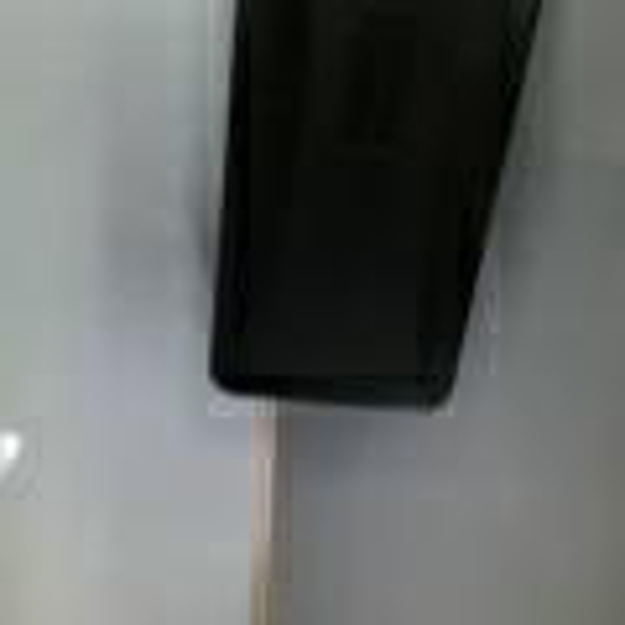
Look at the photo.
Need depth of the point at (231, 591) from the camera.
Answer:
8.6 inches
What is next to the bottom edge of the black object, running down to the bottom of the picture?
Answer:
A thin tan strip or line is next to the bottom edge of the black object.
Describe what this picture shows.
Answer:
A blurry view of a dark, flat-looking object with rounded corners against a pale grey surface, with a thin tan line running down from its lower edge.
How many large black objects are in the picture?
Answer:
There is one large black object.
Camera distance of the spot at (372, 195)?
Answer:
5.4 inches
